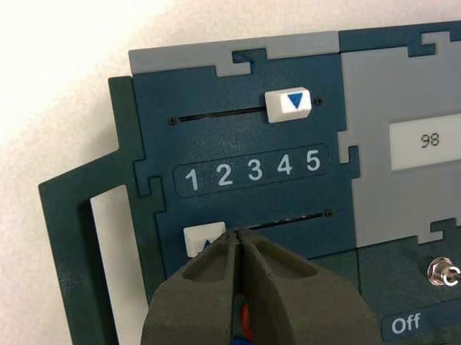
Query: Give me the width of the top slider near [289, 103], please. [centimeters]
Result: 1.9 cm
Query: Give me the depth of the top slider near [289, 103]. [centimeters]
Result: The top slider near [289, 103] sits about 13.9 cm away.
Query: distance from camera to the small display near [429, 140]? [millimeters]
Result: The camera is 171 mm from the small display near [429, 140].
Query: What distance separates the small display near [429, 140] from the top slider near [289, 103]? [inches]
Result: Somewhere around 3.4 in.
